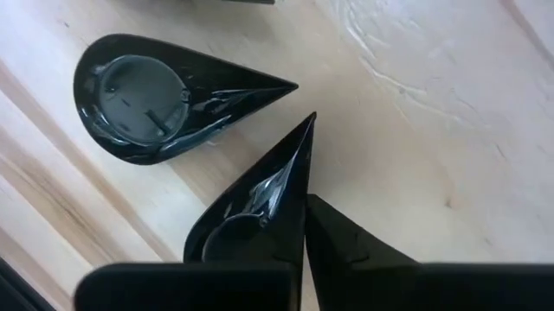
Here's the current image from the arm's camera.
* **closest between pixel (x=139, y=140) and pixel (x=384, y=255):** pixel (x=384, y=255)
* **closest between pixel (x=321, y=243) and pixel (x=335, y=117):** pixel (x=321, y=243)
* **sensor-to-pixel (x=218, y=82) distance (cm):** 9.7
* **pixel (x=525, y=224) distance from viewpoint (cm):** 10.7
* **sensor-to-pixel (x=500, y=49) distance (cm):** 9.2
